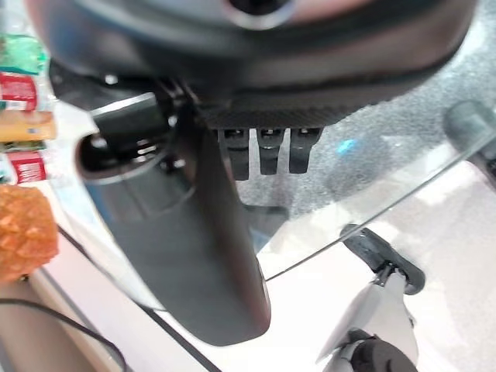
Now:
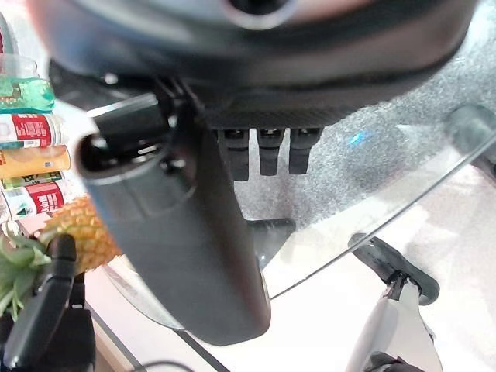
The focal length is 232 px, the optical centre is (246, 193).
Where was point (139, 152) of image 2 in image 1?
on the gripper
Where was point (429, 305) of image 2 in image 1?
[415, 295]
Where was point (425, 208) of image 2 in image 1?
[418, 201]
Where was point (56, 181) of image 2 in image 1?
[40, 151]
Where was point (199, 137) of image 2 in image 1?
on the gripper
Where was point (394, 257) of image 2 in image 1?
[383, 248]
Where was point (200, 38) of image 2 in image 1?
on the gripper
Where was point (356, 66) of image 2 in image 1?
on the gripper
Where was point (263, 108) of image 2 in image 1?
on the gripper
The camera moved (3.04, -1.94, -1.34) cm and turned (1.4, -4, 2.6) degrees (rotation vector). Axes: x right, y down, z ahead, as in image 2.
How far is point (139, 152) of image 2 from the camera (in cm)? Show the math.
Same point in image 1: it moves with the camera, so can't triangulate
Depth by eye ≈ 5.0 cm
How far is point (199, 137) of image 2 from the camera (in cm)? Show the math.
Same point in image 1: it moves with the camera, so can't triangulate
Depth by eye ≈ 5.3 cm
